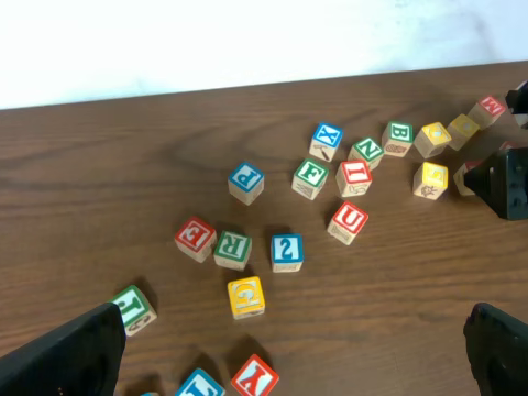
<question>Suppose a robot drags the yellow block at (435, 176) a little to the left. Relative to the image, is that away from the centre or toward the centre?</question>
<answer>toward the centre</answer>
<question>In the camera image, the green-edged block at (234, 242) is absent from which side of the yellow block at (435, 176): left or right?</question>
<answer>right</answer>
